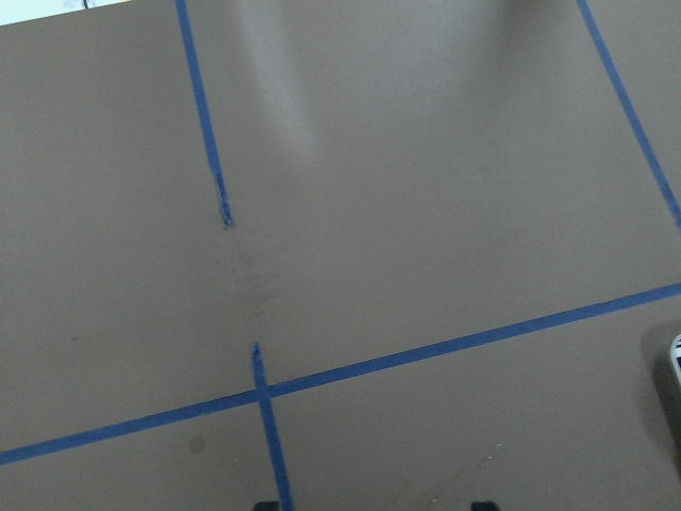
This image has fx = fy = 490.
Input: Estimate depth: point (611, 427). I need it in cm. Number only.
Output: 40.3
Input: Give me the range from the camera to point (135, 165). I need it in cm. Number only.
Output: 45.3
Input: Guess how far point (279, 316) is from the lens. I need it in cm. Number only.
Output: 42.2
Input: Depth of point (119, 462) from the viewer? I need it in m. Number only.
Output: 0.393
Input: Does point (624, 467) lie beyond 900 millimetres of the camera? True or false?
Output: False.
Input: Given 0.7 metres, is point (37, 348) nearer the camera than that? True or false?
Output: True.
